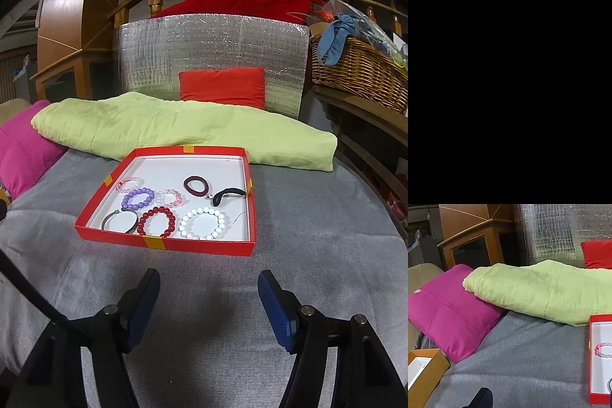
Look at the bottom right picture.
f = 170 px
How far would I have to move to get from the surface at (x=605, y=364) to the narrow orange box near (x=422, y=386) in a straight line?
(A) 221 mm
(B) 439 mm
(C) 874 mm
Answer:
(B) 439 mm
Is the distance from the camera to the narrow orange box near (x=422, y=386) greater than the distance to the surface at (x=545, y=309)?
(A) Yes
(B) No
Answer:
(B) No
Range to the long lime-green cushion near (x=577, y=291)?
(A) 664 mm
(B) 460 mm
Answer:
(B) 460 mm
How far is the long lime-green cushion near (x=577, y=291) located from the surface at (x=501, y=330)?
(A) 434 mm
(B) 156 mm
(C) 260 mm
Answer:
(C) 260 mm
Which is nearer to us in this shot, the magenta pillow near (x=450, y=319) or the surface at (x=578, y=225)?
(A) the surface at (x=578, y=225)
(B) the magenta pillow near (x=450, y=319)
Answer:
(B) the magenta pillow near (x=450, y=319)
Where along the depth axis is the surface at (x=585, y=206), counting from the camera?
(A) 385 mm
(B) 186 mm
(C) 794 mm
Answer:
(C) 794 mm
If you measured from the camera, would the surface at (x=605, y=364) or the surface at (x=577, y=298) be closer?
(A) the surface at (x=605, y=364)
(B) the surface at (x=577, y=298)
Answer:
(A) the surface at (x=605, y=364)
